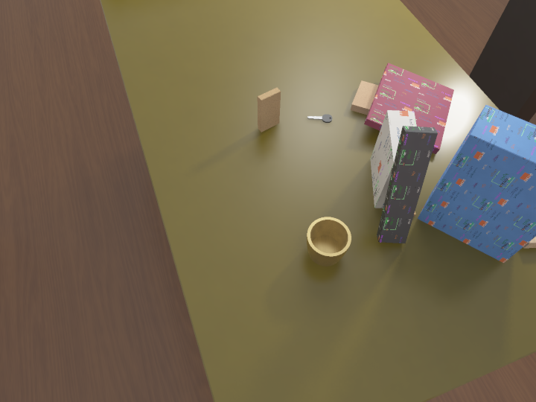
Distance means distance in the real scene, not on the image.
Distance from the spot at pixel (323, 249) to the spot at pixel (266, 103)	280 mm
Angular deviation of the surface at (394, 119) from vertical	90°
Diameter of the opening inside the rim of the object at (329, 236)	57 mm
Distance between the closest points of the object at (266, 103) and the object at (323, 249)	237 mm
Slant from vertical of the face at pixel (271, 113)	0°
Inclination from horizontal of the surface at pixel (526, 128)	0°
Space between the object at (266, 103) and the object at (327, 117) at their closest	57 mm
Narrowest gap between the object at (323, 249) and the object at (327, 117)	246 mm
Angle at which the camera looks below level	58°
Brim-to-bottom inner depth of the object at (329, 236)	44 mm
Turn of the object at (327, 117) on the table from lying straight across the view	5°
